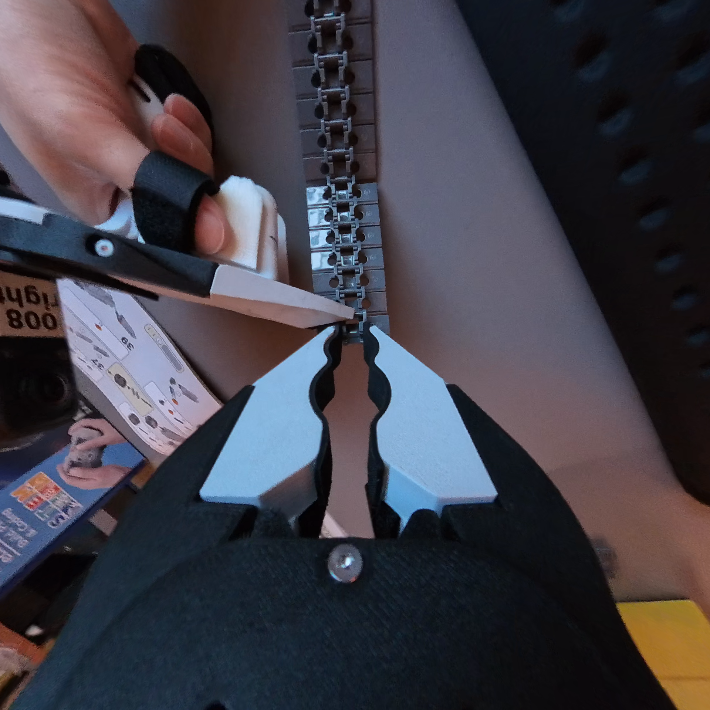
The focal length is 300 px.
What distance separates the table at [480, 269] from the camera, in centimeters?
~17.1 cm.
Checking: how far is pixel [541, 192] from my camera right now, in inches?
~5.9 in.
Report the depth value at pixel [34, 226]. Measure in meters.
~0.103 m.
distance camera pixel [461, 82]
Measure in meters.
~0.137 m.
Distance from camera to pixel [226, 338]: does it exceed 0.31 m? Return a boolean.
False
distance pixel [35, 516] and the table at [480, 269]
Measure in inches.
~15.7 in.
